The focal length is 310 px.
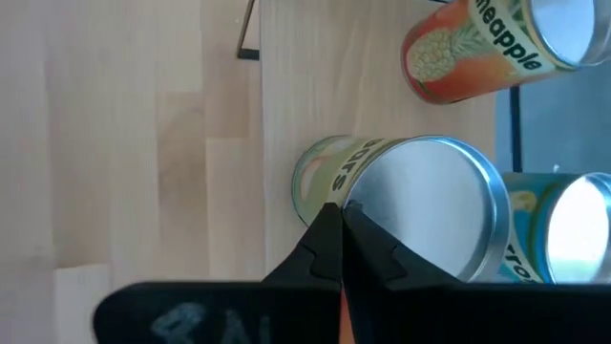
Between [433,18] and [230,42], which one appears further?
[230,42]

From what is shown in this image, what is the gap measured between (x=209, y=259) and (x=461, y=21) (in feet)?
1.010

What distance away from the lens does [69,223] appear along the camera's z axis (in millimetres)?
294

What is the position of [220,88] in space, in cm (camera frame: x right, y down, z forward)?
(-9.2, -8.9, 33.5)

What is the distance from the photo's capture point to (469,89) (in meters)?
0.206

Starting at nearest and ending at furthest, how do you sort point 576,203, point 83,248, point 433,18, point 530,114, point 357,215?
point 357,215 → point 576,203 → point 433,18 → point 83,248 → point 530,114

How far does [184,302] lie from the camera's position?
0.111 ft

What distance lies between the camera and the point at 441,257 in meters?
0.124

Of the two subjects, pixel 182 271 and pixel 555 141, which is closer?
pixel 182 271

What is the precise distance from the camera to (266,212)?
0.671ft

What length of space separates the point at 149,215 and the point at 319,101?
218 mm

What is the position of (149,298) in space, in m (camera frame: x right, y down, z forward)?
(-0.017, 0.014, 0.034)

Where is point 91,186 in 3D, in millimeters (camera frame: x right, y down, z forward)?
(-208, 16, 299)

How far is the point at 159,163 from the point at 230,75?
0.392 ft

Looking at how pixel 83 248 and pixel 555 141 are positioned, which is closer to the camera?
pixel 83 248

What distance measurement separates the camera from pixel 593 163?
5.694ft

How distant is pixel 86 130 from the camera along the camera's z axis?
0.975ft

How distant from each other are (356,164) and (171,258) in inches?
10.74

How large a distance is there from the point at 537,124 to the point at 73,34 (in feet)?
6.390

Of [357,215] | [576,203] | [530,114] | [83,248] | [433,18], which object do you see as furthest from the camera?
[530,114]

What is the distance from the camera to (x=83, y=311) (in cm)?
29.8

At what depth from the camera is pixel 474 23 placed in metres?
0.171

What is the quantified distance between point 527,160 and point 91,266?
187.9cm
